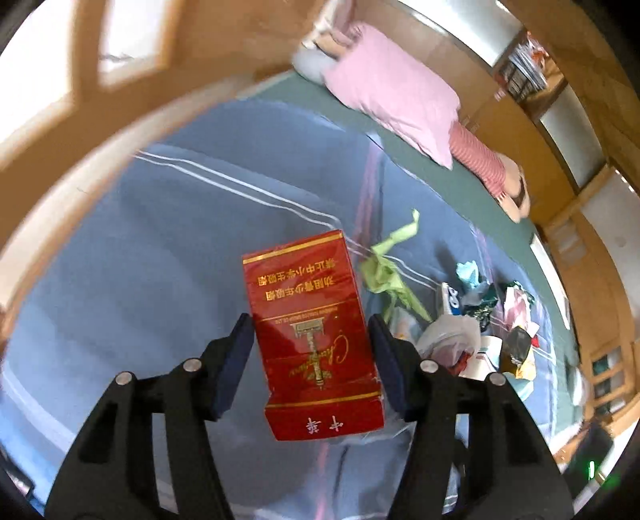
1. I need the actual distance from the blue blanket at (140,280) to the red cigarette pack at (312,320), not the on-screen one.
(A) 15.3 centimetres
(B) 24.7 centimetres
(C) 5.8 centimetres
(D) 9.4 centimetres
(A)
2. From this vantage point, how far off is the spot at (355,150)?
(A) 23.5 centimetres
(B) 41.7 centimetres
(B)
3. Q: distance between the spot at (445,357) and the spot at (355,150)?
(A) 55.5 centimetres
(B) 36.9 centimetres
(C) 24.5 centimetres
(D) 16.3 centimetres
(B)
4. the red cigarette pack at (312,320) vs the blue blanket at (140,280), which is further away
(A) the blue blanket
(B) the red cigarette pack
(A)
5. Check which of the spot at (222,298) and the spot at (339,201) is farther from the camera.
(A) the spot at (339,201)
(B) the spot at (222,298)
(A)
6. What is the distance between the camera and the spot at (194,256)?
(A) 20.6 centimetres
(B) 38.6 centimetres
(A)
